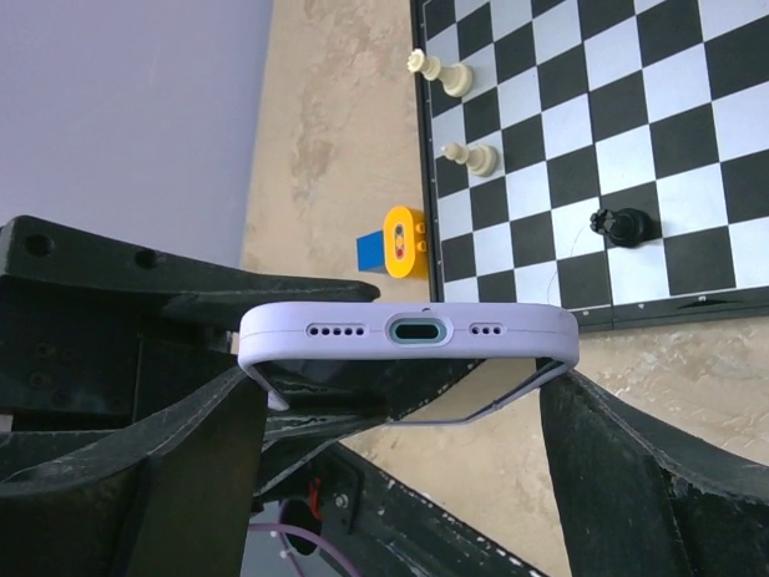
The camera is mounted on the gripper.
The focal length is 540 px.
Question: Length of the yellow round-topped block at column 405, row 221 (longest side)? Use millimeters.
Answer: Estimated 61 mm.

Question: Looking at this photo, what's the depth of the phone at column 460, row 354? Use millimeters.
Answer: Maybe 110 mm.

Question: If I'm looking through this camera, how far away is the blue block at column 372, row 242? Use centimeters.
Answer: 49.9 cm.

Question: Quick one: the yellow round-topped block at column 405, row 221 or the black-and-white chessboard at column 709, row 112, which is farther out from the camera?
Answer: The yellow round-topped block, it's more distant.

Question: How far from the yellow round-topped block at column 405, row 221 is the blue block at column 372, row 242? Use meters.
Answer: About 0.047 m apart.

